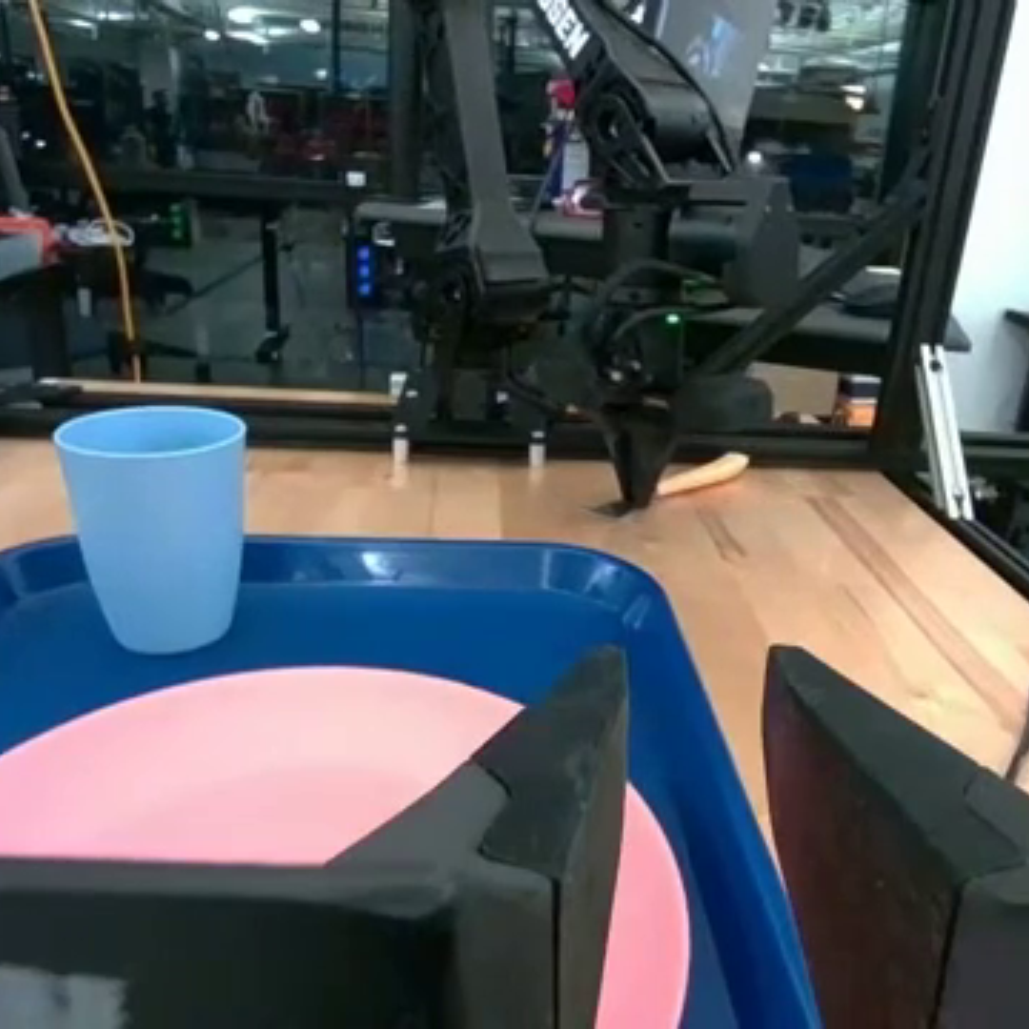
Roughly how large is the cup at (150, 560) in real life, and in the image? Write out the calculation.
True span ~ 11.9 cm
Opposite edges: (150, 407), (150, 653)
Span in the image = 653 - 407 = 246 px
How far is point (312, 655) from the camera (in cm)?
45.0
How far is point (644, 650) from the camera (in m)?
0.477
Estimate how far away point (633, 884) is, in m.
0.305
